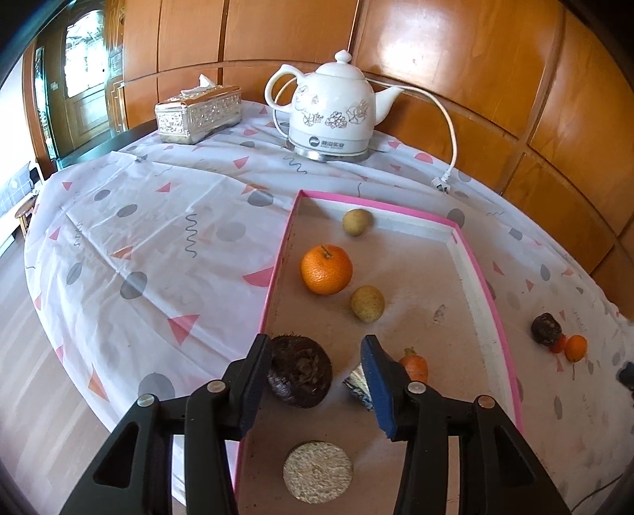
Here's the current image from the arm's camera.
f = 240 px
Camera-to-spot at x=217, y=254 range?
21.3 centimetres
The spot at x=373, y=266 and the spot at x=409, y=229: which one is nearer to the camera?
the spot at x=373, y=266
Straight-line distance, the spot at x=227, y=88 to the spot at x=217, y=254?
44.2 centimetres
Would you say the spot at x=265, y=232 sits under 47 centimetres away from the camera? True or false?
true
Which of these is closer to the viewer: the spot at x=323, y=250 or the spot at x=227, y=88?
the spot at x=323, y=250
